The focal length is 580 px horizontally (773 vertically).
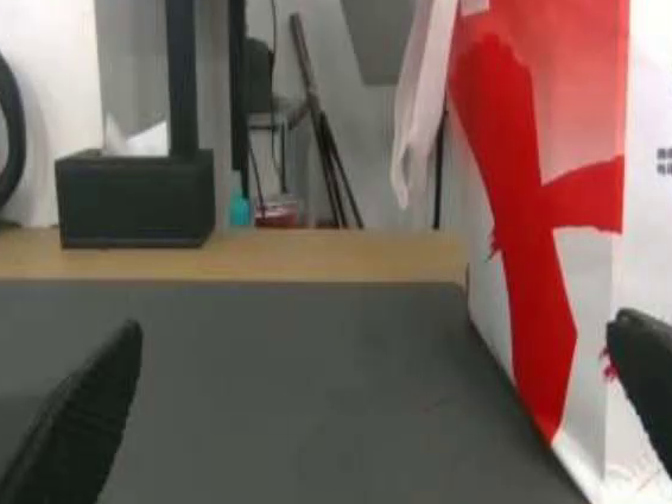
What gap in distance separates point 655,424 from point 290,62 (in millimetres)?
3327

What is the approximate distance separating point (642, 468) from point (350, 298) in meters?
0.368

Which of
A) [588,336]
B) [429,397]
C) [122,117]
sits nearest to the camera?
[588,336]

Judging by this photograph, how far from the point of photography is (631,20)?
0.965 ft

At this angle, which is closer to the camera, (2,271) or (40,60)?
(2,271)

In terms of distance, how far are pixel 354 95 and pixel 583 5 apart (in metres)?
3.040

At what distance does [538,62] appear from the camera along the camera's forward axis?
0.329m

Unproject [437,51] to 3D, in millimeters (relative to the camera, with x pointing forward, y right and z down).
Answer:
(359, 62, -91)

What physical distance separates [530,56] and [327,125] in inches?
117.90

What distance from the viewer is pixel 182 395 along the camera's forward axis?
458 millimetres

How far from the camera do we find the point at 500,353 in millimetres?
418

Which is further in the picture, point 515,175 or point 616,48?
point 515,175

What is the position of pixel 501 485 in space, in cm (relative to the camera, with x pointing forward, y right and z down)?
(35.5, 10.2, 10.8)

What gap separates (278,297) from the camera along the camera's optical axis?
0.659 metres

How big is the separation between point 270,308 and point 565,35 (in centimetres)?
39.1

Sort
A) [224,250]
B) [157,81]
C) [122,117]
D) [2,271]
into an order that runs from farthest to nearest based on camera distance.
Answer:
[157,81] > [122,117] > [224,250] > [2,271]

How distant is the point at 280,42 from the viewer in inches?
129.05

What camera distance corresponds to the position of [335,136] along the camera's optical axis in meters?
3.360

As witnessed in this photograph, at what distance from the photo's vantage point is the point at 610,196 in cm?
30.8

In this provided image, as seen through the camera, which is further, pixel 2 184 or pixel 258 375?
pixel 2 184

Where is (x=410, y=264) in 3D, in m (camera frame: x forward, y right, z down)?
(0.772, 0.099, 0.014)

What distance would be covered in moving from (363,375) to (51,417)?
0.412 meters

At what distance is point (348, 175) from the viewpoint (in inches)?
133.62
